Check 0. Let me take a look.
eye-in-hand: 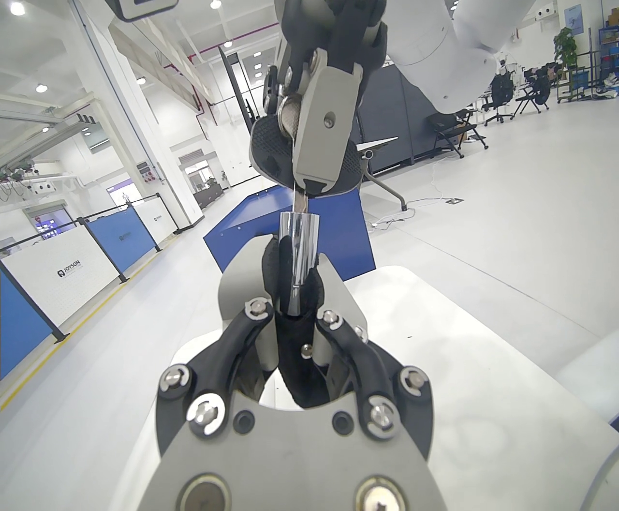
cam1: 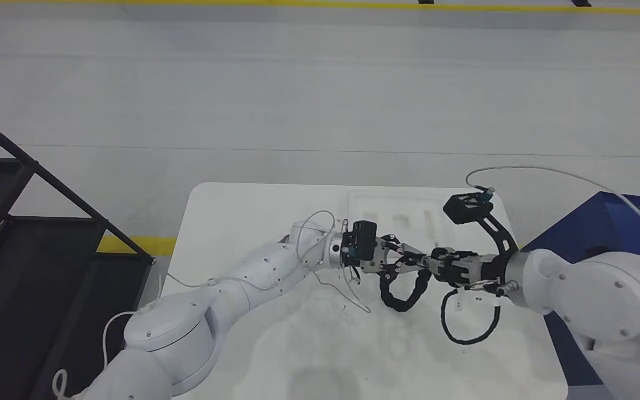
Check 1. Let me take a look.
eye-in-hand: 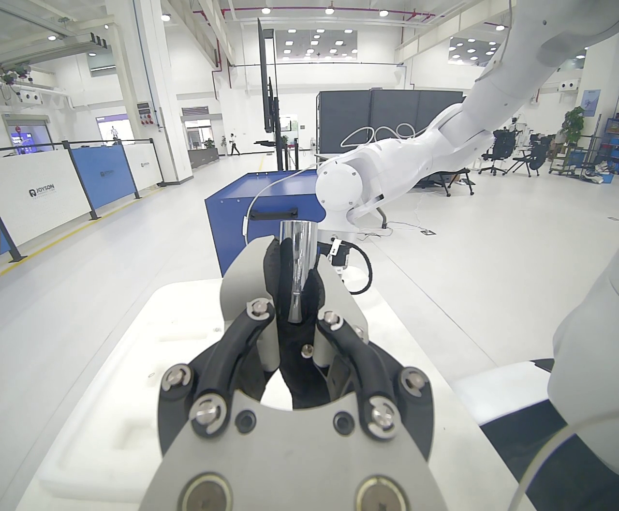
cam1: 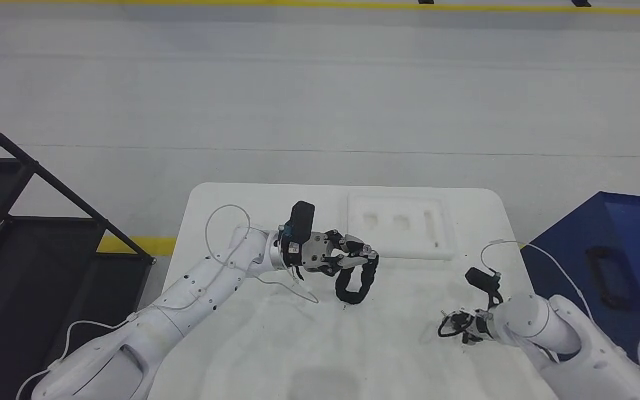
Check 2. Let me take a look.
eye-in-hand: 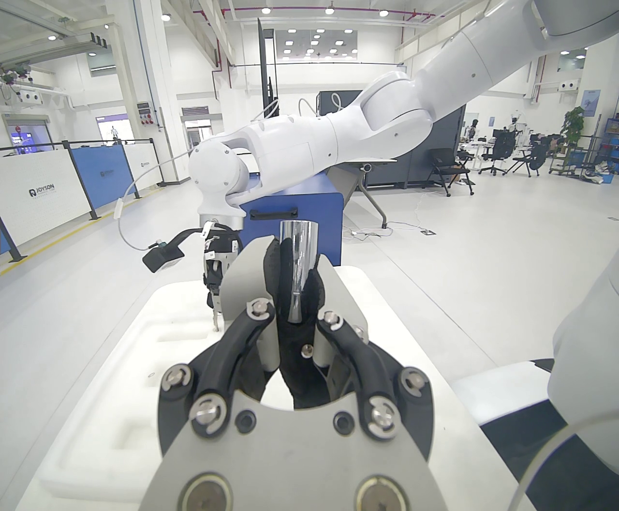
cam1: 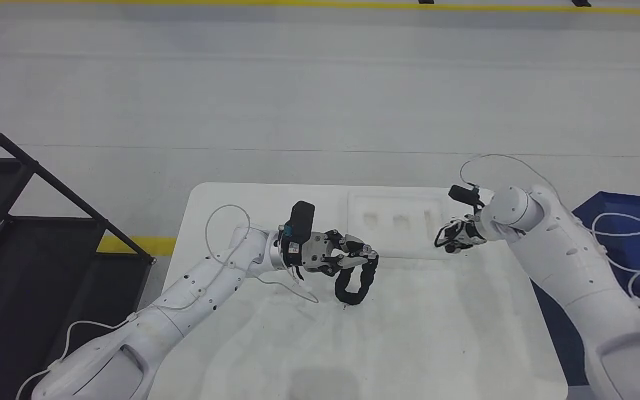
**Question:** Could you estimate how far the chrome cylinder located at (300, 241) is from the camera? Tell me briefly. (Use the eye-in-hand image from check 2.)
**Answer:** About 0.4 feet.

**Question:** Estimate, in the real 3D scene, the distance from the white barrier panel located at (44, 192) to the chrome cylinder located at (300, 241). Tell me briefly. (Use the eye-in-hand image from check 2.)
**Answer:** Close to 14.1 feet.

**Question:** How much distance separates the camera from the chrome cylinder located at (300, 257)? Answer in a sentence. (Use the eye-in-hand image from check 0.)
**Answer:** I'd say 0.4 feet.

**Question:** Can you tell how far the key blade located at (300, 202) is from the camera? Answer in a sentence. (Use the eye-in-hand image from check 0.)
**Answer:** I'd estimate 0.4 feet.

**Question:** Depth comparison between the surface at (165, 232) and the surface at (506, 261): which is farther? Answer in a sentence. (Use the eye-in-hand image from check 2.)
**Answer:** The surface at (165, 232) lies farther out.

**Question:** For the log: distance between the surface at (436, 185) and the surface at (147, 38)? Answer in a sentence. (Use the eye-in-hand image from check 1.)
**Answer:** That's roughly 19.9 feet.

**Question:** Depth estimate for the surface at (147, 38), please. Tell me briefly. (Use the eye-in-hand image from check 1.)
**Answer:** 12.8 feet from the camera.

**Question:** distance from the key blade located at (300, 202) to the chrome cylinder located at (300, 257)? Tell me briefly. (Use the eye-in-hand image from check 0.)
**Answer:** 0.1 feet or so.

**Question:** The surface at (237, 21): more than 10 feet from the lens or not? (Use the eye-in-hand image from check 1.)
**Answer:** yes

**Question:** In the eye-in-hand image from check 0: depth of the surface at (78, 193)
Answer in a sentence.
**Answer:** It's 16.2 feet away.

